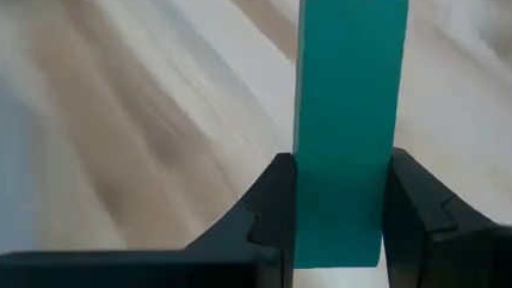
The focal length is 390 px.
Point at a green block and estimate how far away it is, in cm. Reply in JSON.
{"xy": [350, 22], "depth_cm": 8.8}
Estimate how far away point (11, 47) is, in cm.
32.3
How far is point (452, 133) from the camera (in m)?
0.287
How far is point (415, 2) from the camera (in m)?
0.364
